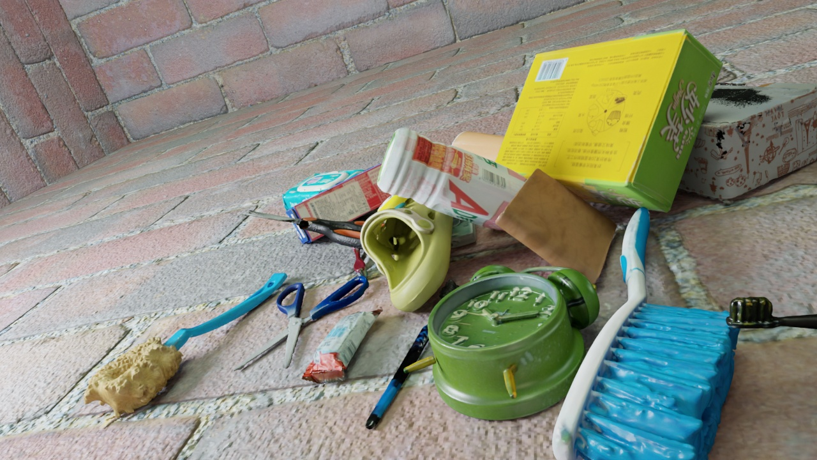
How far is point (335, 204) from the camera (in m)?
0.823
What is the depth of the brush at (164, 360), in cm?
64.4
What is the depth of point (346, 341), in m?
0.524
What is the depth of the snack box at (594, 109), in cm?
62.4
